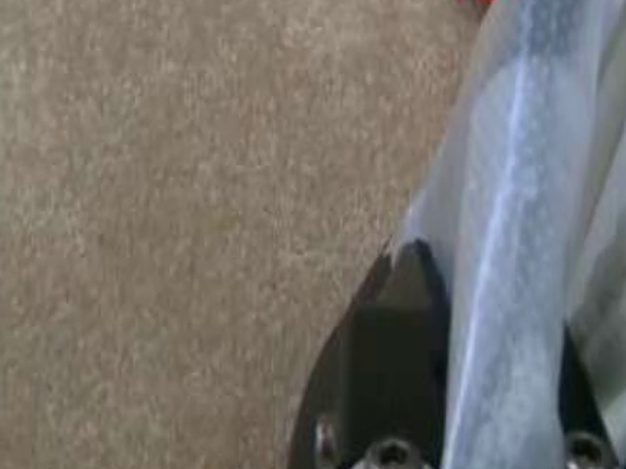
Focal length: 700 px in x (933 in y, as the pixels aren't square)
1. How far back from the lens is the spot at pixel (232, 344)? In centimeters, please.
36.1 cm.
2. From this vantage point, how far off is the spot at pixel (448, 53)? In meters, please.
0.452 m.
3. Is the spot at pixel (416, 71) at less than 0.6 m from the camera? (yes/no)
Yes.
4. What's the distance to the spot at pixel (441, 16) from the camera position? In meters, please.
0.462 m.
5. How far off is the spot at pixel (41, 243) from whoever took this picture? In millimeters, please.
366 mm.
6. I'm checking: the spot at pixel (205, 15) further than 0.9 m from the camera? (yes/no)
No.
